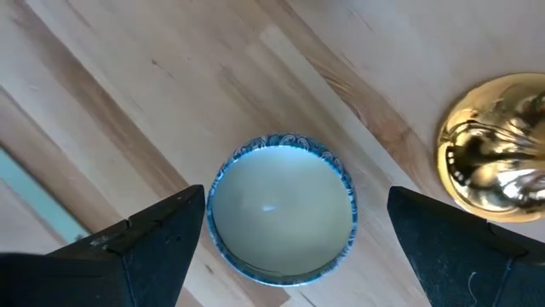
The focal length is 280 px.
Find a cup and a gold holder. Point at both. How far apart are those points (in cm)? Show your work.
Cup: pixel (283, 210), depth: about 10.9 cm
Gold holder: pixel (490, 141), depth: about 11.6 cm
Offset across the image: about 9.3 cm
Depth offset = 11.6 - 10.9 = 0.7 cm
Straight-line distance = sqrt(offset across the image^2 + depth offset^2) = sqrt(9.3^2 + 0.7^2) = 9.3 cm
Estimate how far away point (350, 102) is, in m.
0.131
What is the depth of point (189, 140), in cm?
14.4
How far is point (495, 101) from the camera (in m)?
0.117
